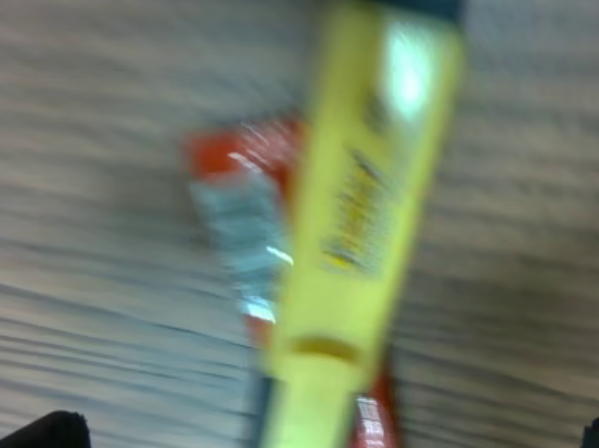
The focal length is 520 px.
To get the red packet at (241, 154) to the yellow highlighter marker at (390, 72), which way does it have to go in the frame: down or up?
up

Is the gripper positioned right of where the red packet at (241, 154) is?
Yes

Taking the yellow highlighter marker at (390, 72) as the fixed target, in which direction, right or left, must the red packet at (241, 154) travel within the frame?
right

